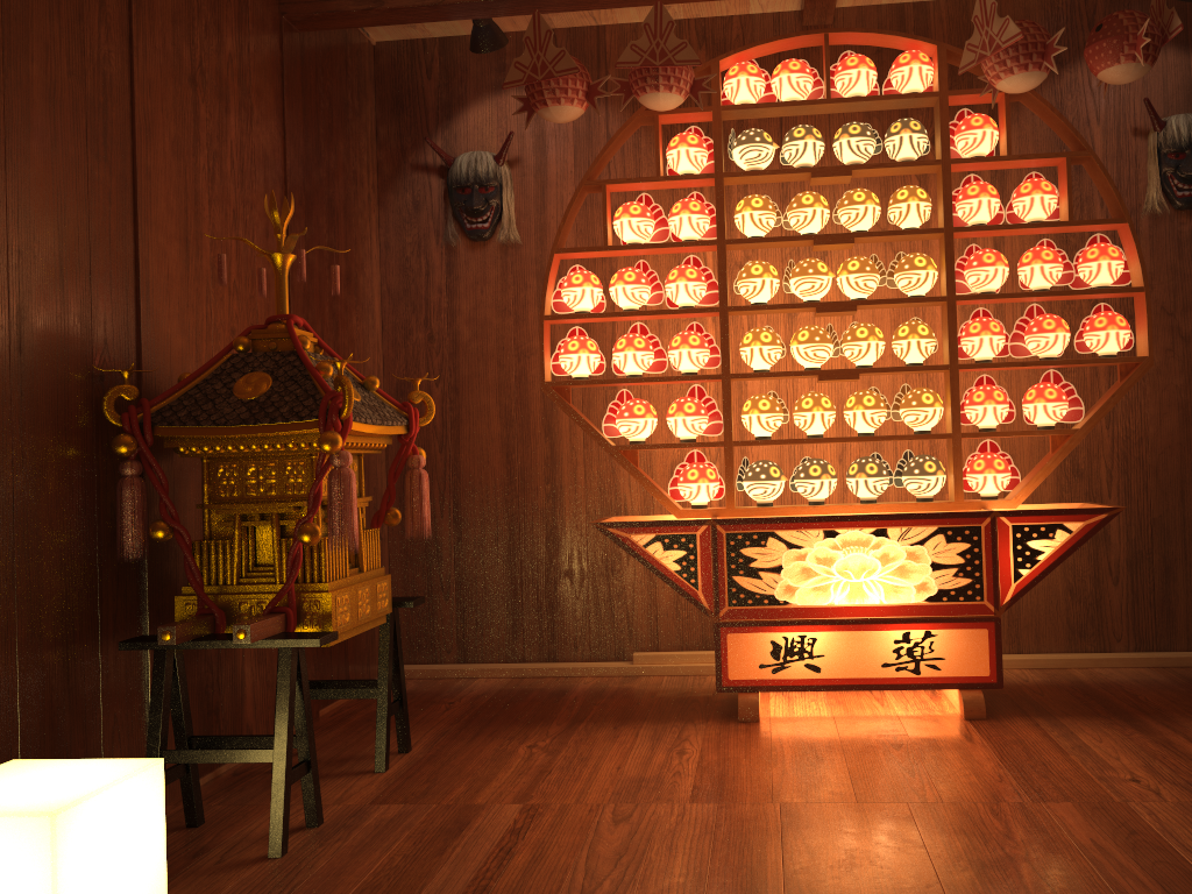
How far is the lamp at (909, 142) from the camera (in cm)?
336.4
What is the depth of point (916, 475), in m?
3.276
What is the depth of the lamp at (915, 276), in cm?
335.8
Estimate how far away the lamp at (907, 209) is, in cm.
335.9
